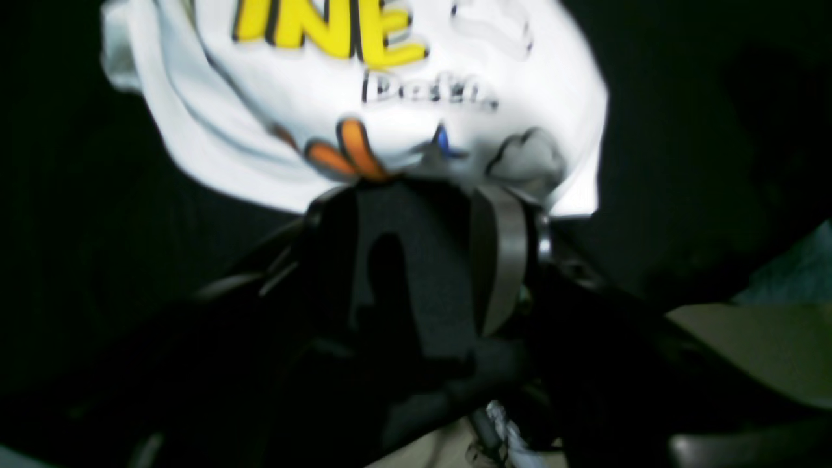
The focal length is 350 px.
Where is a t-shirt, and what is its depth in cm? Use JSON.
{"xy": [313, 95], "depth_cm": 18.0}
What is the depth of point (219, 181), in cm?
22.2
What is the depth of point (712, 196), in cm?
25.3
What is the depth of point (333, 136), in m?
0.182
